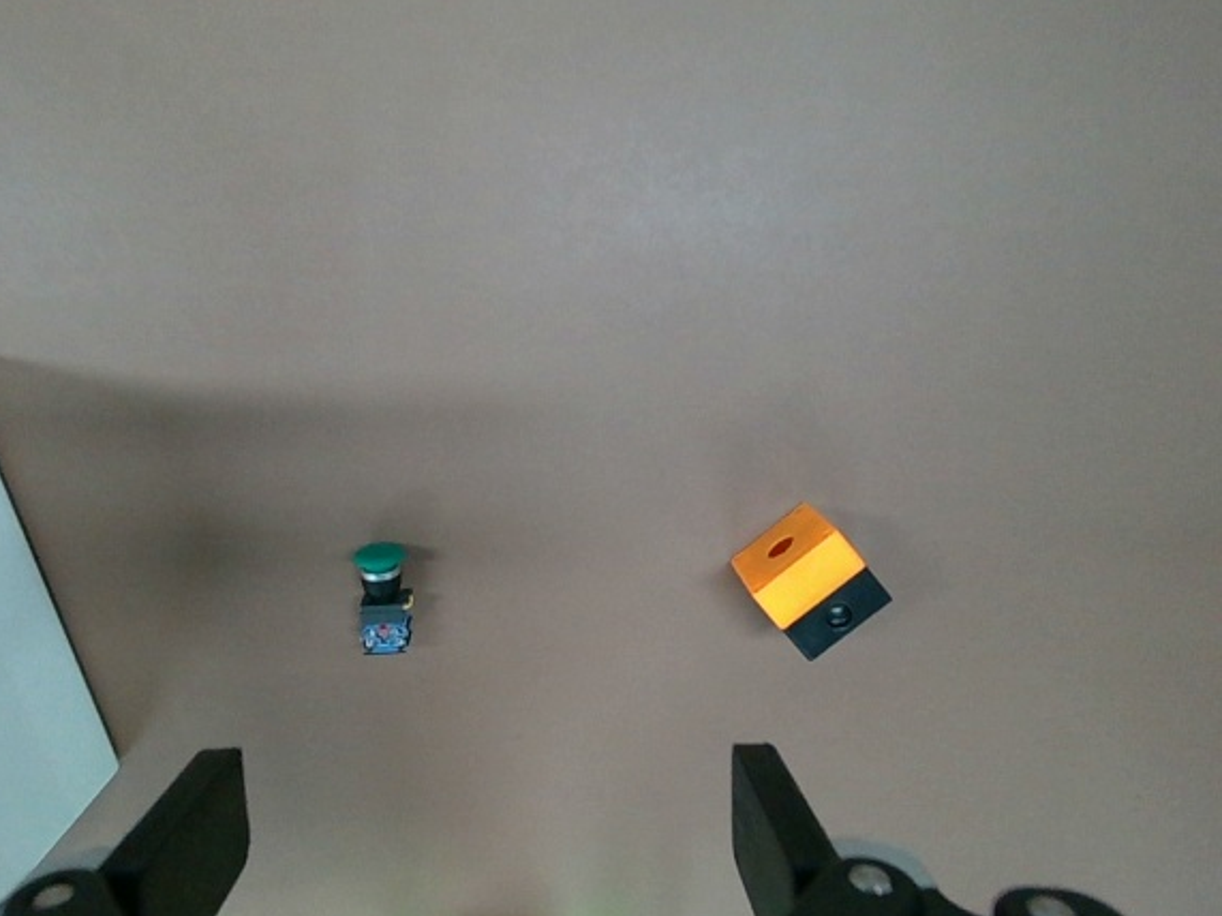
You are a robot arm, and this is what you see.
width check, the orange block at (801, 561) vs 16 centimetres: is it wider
No
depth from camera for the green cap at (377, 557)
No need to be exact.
0.61 metres
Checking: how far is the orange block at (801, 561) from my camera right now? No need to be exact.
0.55 metres
